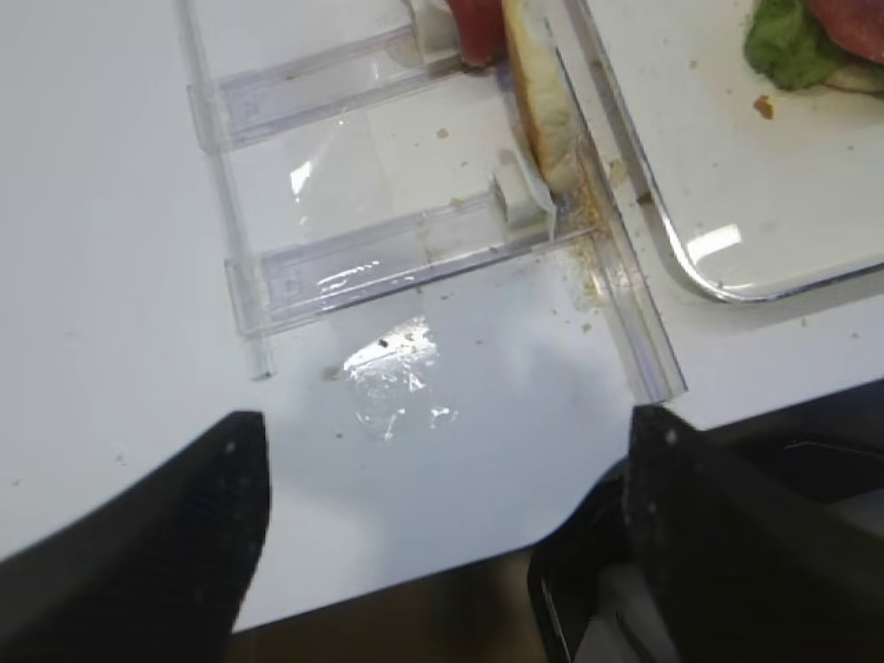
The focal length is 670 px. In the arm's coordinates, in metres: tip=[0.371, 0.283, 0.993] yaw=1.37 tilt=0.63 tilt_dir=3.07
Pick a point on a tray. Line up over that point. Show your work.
Tray: at (768, 200)
Spot straight below the gripper: (482, 463)
Offset right in the image: about 0.134 m
Offset up in the image: about 0.115 m
Image right, in the arm's axes = (cos(yaw), sin(yaw)) = (cos(1.37), sin(1.37)) = (0.199, 0.980)
Image up, in the arm's axes = (-sin(yaw), cos(yaw)) = (-0.980, 0.199)
Move = offset right * image right + offset up * image up = 0.134 * (0.199, 0.980) + 0.115 * (-0.980, 0.199) = (-0.086, 0.154) m
Target = tip + move = (0.371, 0.283) + (-0.086, 0.154) = (0.285, 0.437) m
Distance to move = sqrt((-0.086)^2 + 0.154^2) = 0.176 m
Lined up already (within 0.02 m)? 0.176 >= 0.02, so no
